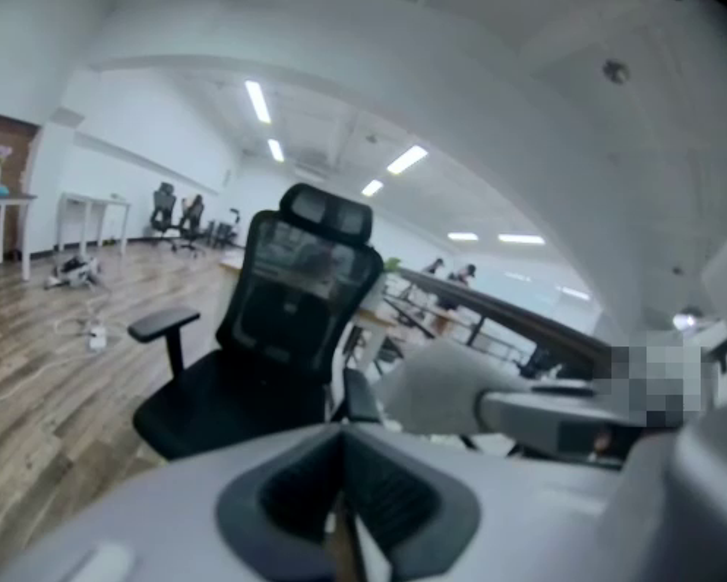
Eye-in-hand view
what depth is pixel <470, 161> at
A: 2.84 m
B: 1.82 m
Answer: B
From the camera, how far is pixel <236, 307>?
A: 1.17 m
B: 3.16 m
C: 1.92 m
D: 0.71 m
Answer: D
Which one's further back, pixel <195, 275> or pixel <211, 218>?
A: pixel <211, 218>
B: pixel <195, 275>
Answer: A
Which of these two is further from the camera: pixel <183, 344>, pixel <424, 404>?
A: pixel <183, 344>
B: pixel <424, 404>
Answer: A
